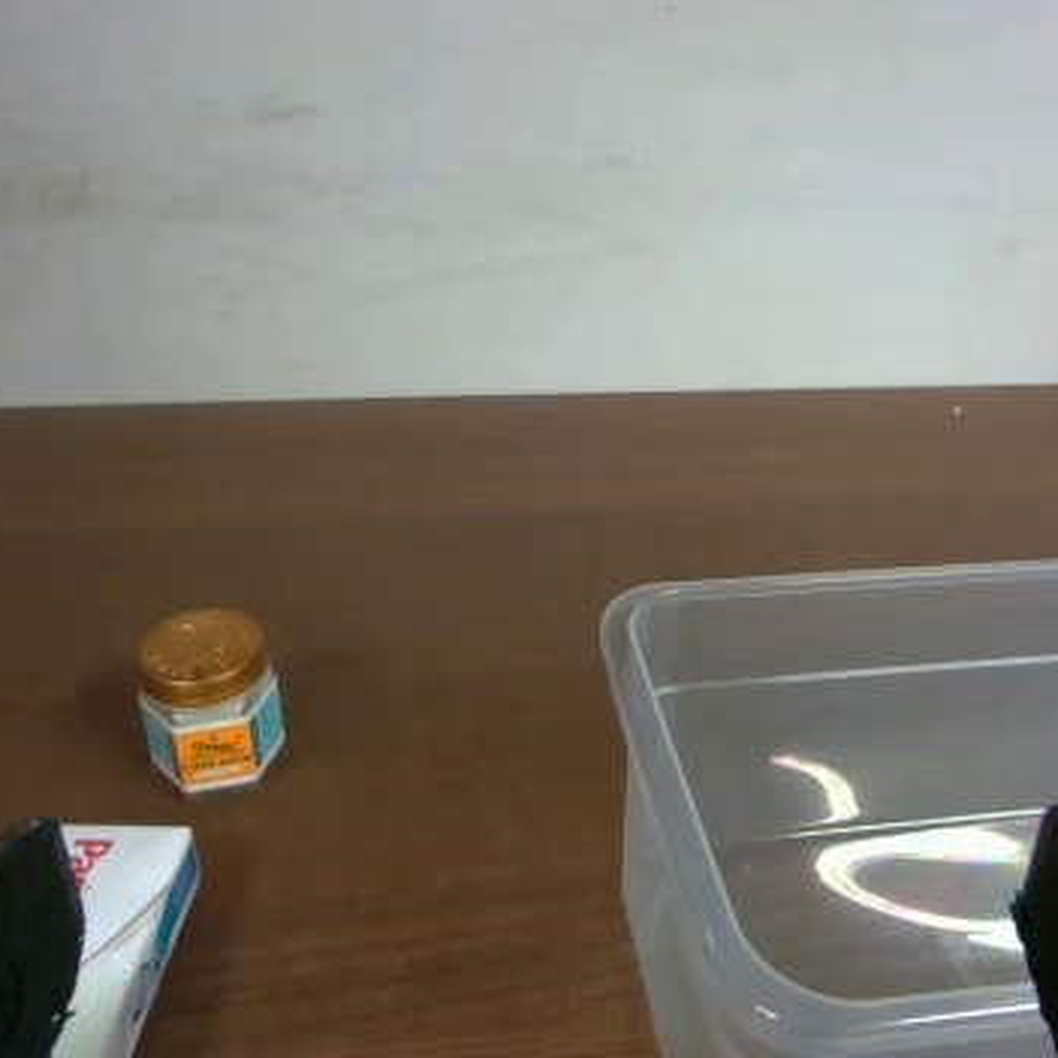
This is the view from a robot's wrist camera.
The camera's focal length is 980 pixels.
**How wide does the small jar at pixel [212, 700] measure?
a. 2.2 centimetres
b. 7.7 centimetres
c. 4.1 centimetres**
c. 4.1 centimetres

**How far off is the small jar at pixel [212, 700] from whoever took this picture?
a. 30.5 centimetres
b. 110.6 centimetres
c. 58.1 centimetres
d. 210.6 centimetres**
a. 30.5 centimetres

